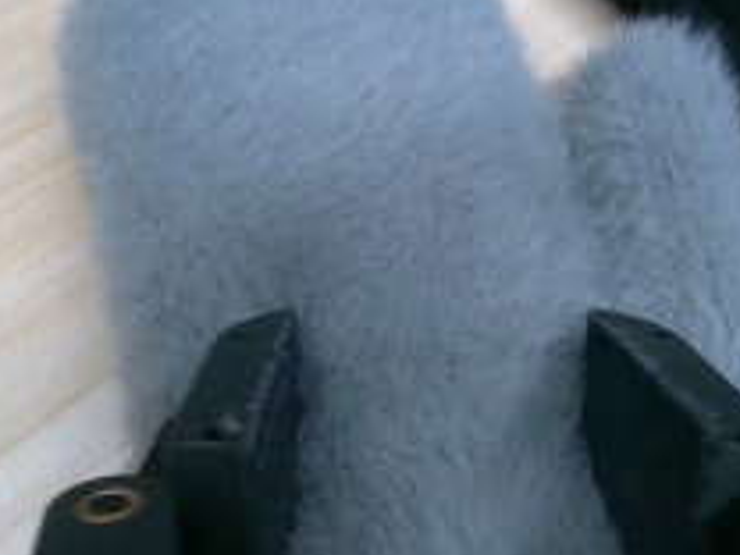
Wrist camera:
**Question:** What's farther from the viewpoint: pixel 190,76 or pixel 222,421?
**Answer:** pixel 190,76

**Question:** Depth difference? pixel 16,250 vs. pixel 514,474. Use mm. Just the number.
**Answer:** 48

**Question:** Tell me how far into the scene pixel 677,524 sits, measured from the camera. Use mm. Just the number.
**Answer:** 74

